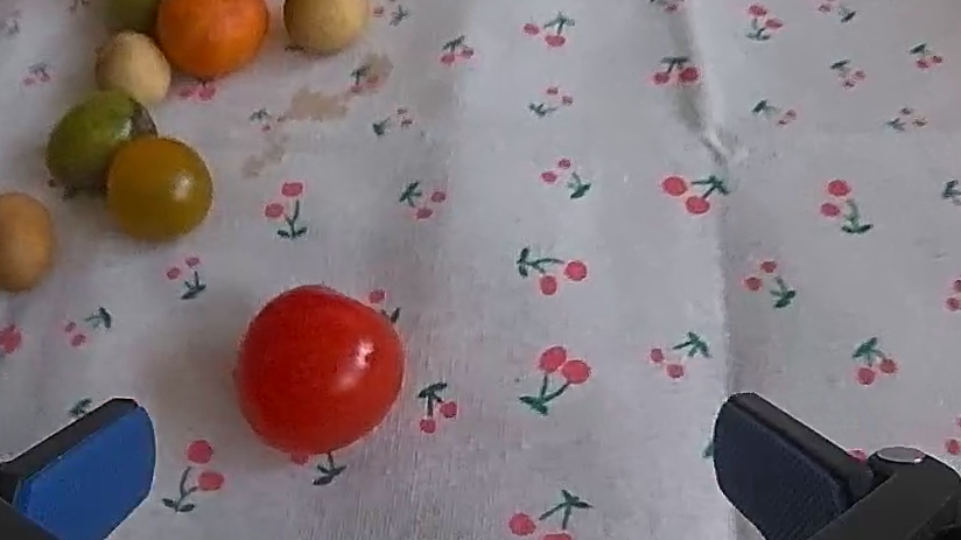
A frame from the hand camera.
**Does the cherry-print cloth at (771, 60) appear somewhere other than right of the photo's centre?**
No

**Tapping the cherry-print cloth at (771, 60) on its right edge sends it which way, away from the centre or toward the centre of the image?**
Toward the centre

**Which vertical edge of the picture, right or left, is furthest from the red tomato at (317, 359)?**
Right

